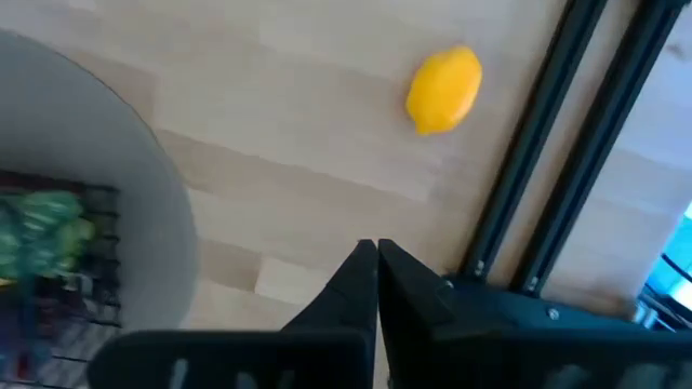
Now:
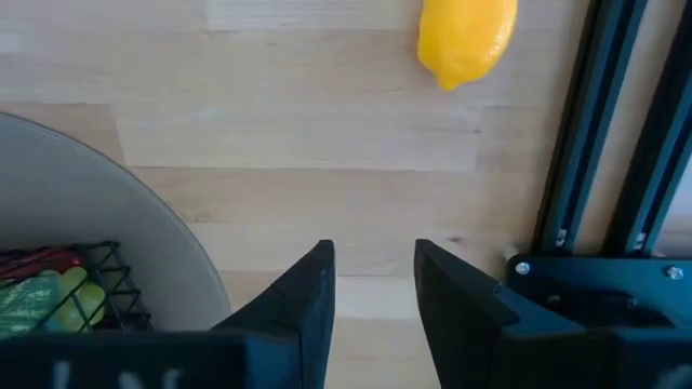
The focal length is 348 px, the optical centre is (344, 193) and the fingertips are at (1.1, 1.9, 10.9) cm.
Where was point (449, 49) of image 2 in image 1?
[428, 105]
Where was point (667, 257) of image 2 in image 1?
[550, 301]
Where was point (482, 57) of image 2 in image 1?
[449, 117]
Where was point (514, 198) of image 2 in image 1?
[450, 230]
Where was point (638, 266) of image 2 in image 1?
[529, 302]
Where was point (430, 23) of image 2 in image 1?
[419, 85]
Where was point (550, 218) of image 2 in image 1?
[474, 252]
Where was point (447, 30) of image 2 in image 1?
[429, 92]
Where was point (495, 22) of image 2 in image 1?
[461, 96]
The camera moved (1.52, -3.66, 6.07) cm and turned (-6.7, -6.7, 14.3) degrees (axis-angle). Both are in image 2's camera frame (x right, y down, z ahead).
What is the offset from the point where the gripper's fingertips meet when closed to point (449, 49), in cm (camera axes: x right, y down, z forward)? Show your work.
Match in image 1: (428, 105)
Lens distortion: small, but the parallax is too slight for a reliable depth
Depth by eye ≈ 18.7 cm
Right of the camera = (x - centre x) * depth / focal length = (449 - 344) * 18.7 / 348 = 5.6 cm
Down from the camera = (y - centre y) * depth / focal length = (49 - 193) * 18.7 / 348 = -7.7 cm
From the fingertips = (right, down, depth) - fingertips = (5.6, -7.7, 18.7) - (1.1, 1.9, 10.9) = (4.5, -9.6, 7.8) cm
Between the fingers? no
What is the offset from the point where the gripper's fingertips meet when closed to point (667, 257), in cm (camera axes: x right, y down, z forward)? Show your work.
Match in image 1: (550, 301)
Lens distortion: small
With the camera's turn undone = (550, 301) rotated by (6.7, 6.7, -14.3) degrees = (621, 203)
Disparity in y = 203 - 257 = -54 px
Pixels from centre = 203 - 193 = 10 px
Depth = (focal length * move down - pixels from centre * move ahead) / disparity = (348 * (-3.66) - 10 * 6.07) / (-54) = (-1273.68 - 60.7) / (-54) = -1334.38 / (-54) = 24.7 cm
Right of the camera ≈ 23.4 cm
Down from the camera ≈ 4.6 cm
From the fingertips = (right, down, depth) - fingertips = (23.4, 4.6, 24.7) - (1.1, 1.9, 10.9) = (22.3, 2.7, 13.8) cm
Between the fingers? no
